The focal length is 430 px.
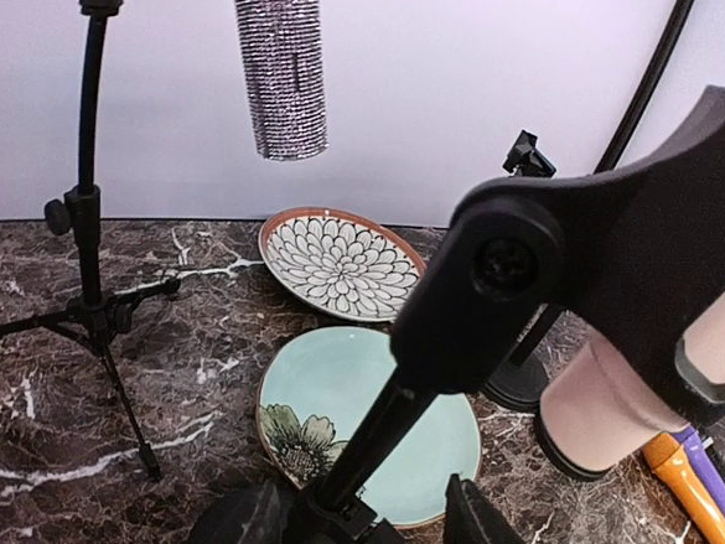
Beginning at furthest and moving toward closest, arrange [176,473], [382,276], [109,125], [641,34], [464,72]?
[641,34]
[464,72]
[382,276]
[109,125]
[176,473]

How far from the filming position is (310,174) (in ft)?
1.871

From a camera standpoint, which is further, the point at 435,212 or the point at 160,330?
the point at 435,212

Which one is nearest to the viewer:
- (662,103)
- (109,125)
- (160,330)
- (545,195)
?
(545,195)

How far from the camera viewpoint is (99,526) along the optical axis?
0.202m

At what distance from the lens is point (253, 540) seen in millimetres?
70

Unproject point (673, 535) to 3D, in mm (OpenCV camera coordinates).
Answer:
(351, 293, 322)

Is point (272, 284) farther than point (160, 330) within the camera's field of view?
Yes

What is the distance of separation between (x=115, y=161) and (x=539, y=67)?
655 millimetres

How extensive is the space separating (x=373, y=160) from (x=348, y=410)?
381 millimetres

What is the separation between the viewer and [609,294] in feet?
0.194

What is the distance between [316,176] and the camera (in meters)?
0.579

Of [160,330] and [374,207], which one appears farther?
[374,207]

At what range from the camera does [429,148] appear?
0.632 m

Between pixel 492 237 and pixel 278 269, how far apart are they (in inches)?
15.81

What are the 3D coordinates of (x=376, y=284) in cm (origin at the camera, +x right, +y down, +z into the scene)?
(1.6, 1.5, 50.3)

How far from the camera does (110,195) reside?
0.454 meters

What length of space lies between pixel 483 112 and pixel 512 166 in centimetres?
29.2

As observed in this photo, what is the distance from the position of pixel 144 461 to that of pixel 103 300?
119 millimetres

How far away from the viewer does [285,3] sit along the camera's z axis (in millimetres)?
153

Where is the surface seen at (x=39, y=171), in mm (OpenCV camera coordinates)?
(-377, -119, 388)

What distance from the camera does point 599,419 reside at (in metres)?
0.068

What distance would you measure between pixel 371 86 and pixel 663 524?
0.647 meters
